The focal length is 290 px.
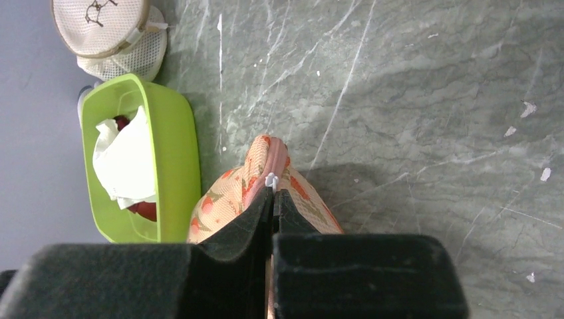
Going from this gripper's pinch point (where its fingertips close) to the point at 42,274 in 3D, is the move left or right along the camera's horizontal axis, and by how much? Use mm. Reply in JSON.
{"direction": "left", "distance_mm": 21}

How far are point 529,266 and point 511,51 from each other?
0.14 m

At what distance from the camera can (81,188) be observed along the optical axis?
734mm

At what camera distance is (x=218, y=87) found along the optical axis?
1.287 feet

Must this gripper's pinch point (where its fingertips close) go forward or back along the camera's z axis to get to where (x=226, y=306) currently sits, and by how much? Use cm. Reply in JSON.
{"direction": "back", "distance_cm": 10.0}

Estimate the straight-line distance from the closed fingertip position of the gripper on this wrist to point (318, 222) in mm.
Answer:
34

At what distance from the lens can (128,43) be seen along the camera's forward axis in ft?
1.41

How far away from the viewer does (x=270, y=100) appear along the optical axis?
0.33 metres

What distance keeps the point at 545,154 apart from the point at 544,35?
70 mm

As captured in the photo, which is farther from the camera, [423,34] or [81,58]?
[81,58]

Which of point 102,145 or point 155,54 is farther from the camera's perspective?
point 102,145

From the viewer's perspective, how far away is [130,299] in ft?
0.10

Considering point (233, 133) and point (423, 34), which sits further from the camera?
point (233, 133)

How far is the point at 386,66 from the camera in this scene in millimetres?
233

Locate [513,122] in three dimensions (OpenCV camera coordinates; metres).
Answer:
(0.144, -0.023, 0.181)

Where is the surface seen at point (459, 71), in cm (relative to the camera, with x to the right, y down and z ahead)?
(12.0, -6.0, 19.9)

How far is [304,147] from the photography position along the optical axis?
30.0 cm

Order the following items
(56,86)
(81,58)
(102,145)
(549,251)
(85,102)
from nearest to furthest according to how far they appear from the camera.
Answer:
1. (549,251)
2. (81,58)
3. (102,145)
4. (85,102)
5. (56,86)

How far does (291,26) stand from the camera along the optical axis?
0.970 ft

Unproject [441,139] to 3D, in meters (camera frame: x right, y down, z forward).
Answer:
(0.114, -0.013, 0.211)

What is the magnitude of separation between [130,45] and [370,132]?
1.282 feet

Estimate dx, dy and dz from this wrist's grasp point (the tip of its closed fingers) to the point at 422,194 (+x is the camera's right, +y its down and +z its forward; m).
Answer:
(0.111, 0.010, 0.075)

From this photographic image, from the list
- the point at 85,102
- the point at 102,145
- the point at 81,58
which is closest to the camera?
the point at 81,58

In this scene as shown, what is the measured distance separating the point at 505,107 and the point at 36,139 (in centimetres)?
86.0

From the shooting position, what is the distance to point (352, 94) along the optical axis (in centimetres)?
25.7

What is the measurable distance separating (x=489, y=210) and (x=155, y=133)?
14.09 inches

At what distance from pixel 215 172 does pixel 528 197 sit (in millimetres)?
347
